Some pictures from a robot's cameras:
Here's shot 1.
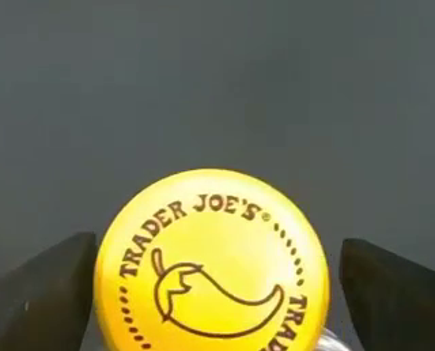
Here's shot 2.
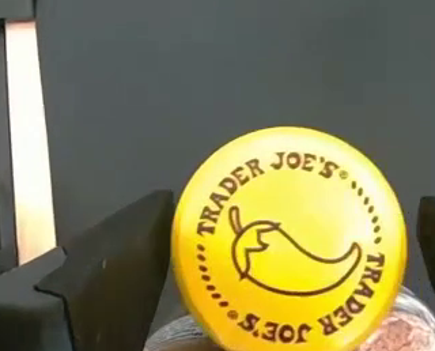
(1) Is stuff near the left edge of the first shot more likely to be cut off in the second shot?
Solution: no
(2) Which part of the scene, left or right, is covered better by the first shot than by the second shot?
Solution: right
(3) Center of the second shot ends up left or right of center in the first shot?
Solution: left
